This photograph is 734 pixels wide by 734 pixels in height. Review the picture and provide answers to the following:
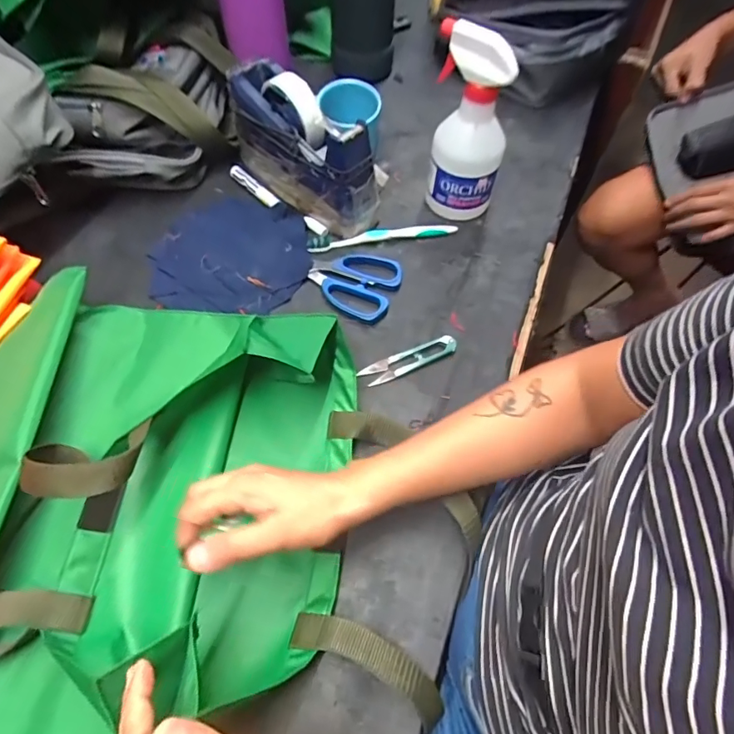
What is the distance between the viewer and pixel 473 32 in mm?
441

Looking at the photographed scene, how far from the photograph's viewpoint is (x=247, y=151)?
58.2 centimetres

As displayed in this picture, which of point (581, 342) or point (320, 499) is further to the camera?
point (581, 342)

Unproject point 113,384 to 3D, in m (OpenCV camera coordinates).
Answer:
(-0.243, 0.017, 0.459)

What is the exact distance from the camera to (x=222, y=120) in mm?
623

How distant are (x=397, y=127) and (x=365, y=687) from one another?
2.163 feet

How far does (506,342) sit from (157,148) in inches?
18.51

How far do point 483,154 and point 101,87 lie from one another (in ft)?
1.42

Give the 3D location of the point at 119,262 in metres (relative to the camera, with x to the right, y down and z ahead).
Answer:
(-0.291, -0.123, 0.563)

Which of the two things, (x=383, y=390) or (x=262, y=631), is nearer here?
(x=262, y=631)

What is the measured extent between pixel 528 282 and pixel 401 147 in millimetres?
273

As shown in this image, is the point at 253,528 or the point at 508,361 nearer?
the point at 253,528

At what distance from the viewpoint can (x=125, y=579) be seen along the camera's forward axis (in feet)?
1.23

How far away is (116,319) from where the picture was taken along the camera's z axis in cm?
48.3

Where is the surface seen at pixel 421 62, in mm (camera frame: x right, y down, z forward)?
(91, -505, 793)

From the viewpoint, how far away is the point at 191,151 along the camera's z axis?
0.58 metres

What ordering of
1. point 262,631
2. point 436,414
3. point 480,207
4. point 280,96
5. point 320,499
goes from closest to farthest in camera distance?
point 320,499 → point 262,631 → point 436,414 → point 280,96 → point 480,207

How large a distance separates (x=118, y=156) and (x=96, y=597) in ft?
1.49

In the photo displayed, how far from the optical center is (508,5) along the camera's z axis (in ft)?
2.21

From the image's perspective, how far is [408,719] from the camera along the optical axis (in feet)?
1.11

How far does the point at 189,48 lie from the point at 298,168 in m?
0.25

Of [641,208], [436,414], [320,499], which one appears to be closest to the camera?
[320,499]

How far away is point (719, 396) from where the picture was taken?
0.22 m
